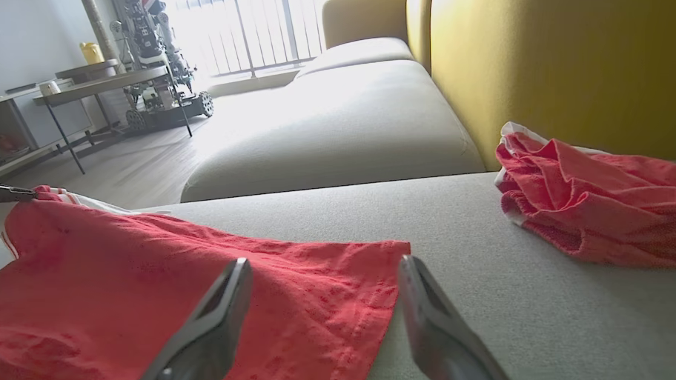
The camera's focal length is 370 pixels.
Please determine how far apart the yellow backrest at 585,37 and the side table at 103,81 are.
249.2 centimeters

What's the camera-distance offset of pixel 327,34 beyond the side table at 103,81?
65.3 centimeters

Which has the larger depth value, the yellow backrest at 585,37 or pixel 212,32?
Pixel 212,32

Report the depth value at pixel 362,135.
70.2 centimeters

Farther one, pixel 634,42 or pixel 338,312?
Pixel 634,42

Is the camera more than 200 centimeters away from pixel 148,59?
Yes

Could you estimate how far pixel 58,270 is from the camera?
31.6 centimeters

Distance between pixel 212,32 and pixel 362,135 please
391.5 centimeters

